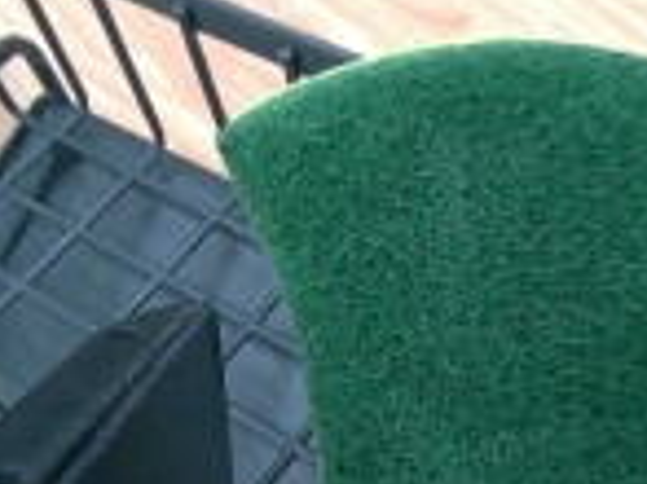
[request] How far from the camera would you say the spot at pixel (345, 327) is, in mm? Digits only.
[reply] 132
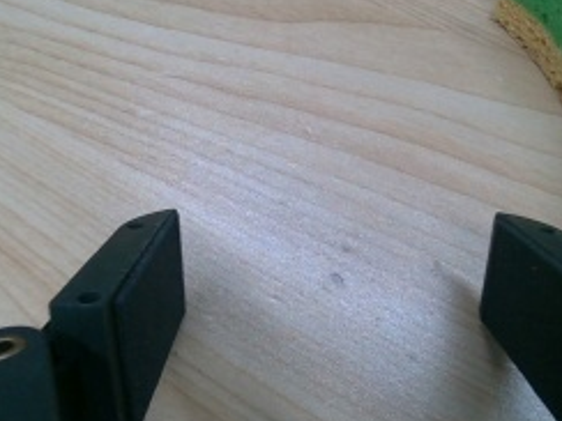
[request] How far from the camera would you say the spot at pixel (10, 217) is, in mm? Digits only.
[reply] 119
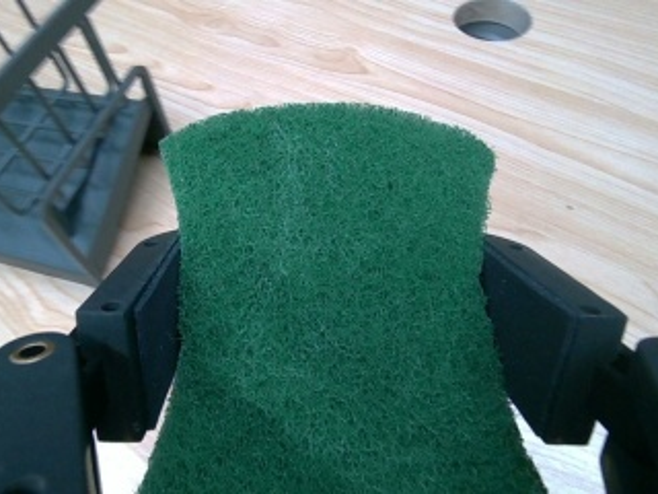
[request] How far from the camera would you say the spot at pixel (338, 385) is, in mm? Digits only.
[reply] 74
